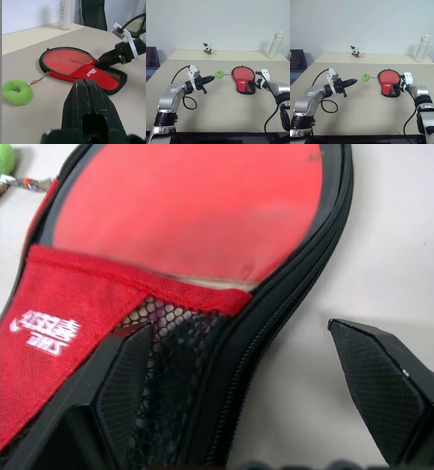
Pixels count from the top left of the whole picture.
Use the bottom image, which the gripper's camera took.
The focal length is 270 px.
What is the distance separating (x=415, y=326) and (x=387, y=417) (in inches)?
1.97

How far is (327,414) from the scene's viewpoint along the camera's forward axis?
0.098m

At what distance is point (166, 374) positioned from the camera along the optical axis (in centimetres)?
9.7

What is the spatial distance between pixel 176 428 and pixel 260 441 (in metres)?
0.033

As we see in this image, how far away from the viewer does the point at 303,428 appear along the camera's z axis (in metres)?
0.098

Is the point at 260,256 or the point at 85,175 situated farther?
the point at 85,175

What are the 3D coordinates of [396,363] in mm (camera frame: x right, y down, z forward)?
(46, 14, 67)

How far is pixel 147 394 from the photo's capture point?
0.096 meters

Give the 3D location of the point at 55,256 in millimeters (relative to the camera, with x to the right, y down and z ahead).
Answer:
(-80, -26, 135)

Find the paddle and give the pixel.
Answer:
(190, 212)

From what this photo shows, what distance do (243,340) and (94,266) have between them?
0.079 meters

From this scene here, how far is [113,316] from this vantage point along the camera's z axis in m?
0.113

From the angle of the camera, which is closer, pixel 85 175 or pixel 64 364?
pixel 64 364

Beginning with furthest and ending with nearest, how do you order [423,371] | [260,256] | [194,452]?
[260,256], [194,452], [423,371]

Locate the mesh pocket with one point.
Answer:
[177, 348]

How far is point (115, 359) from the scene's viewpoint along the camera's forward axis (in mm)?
69

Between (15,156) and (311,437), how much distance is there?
31.4cm

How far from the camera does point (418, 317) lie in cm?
10.3

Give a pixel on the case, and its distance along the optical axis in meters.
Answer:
(285, 315), 0.107 meters

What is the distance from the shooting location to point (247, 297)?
10.3 centimetres
